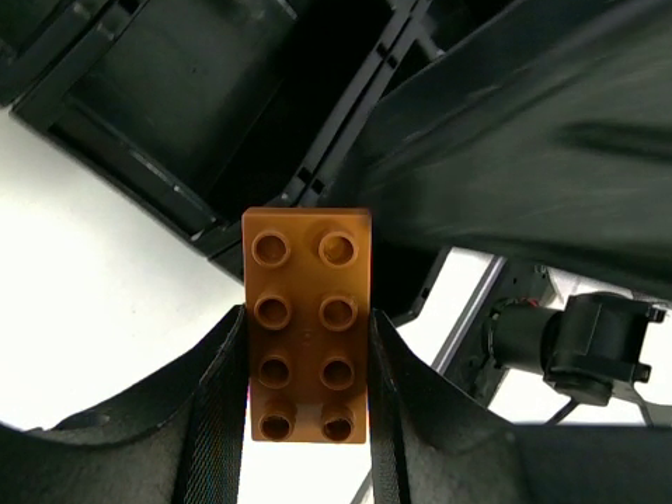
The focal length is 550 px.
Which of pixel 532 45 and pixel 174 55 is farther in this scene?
pixel 174 55

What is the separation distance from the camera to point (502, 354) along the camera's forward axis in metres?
0.51

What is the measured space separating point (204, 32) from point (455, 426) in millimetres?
306

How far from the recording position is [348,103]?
0.976ft

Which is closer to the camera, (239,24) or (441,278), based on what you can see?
(239,24)

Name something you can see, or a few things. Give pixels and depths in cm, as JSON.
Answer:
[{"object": "orange two-by-four brick", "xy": [306, 326], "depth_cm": 13.7}]

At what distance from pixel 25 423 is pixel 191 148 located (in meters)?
0.17

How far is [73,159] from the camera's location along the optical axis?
0.26 meters

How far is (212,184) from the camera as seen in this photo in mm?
332

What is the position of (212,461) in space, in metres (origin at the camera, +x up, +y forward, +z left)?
(-0.036, 0.094, 0.021)

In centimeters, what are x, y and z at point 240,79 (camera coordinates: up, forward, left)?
(10.7, 34.0, 5.9)

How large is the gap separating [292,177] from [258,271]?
0.15 metres

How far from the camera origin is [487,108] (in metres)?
0.09

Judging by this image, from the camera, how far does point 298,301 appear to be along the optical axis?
0.14 m

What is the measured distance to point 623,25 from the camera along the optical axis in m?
0.08

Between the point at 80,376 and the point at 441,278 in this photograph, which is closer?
the point at 80,376

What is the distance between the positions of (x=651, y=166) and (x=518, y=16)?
65mm

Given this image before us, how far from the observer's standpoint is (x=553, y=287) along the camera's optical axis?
23.79 inches
